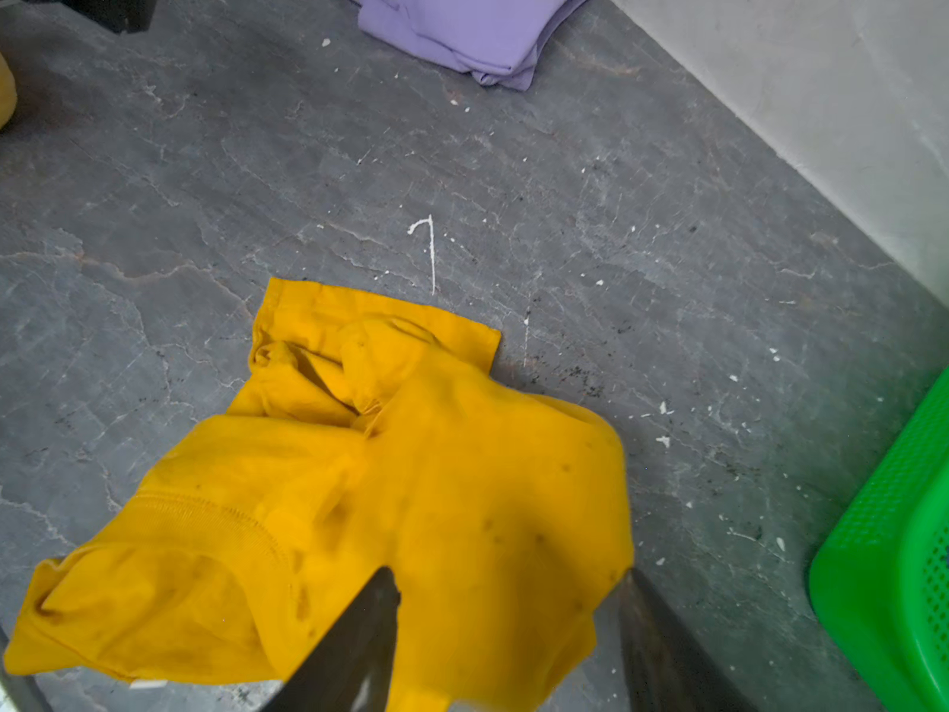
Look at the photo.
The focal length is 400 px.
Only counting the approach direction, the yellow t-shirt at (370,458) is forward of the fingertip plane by 0.111m.
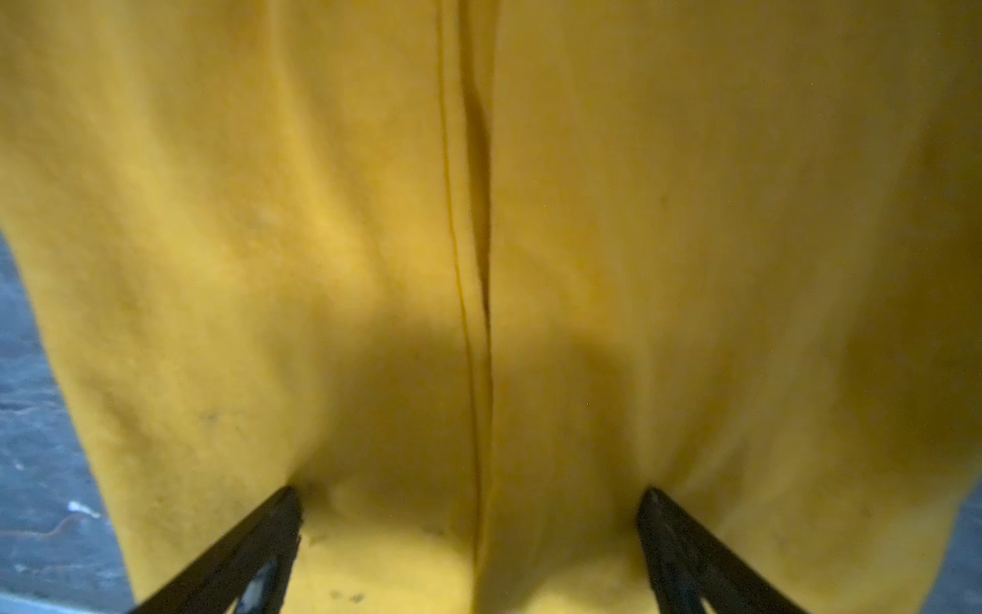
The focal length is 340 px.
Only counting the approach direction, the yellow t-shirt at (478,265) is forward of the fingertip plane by 0.012m.
